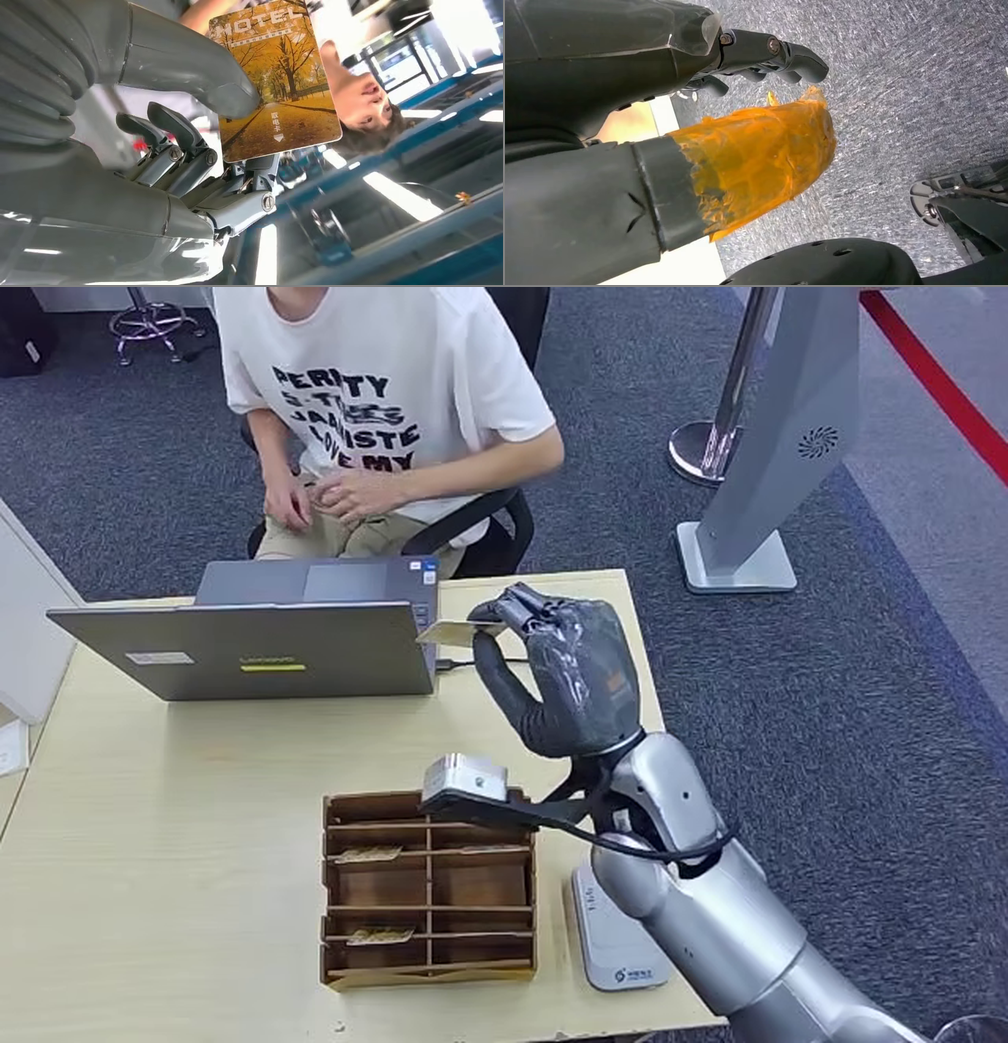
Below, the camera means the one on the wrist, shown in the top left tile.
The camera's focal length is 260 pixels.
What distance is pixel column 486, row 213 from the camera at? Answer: 206.6 cm
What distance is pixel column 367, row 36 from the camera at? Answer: 266.5 cm
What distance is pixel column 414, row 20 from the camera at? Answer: 251.9 cm
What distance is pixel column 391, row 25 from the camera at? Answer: 256.6 cm
